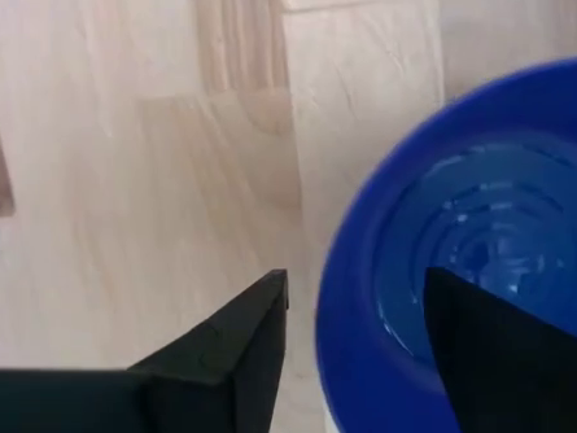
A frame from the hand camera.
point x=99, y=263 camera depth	14.5 cm
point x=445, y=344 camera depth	9.0 cm
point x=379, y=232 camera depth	12.7 cm
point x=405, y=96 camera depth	12.8 cm
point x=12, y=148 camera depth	13.8 cm
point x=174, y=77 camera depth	13.1 cm
